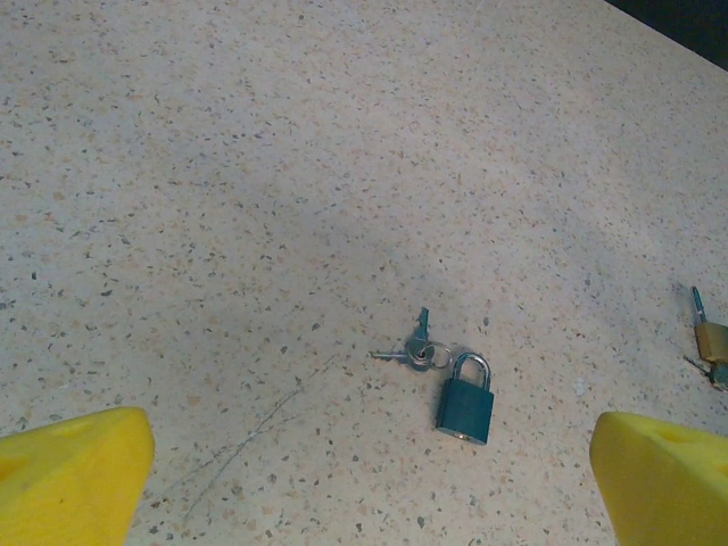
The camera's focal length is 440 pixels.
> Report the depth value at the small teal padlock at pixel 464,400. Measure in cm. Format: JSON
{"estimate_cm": 20.9}
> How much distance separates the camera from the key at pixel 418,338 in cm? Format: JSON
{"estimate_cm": 22.3}
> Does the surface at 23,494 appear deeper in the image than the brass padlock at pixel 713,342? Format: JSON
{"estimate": false}
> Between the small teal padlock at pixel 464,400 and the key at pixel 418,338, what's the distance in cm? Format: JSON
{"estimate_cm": 3.7}
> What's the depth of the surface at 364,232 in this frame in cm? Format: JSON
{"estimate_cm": 24.3}
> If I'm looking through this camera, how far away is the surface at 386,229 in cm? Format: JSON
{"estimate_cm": 24.8}
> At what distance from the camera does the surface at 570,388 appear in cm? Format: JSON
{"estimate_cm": 24.2}
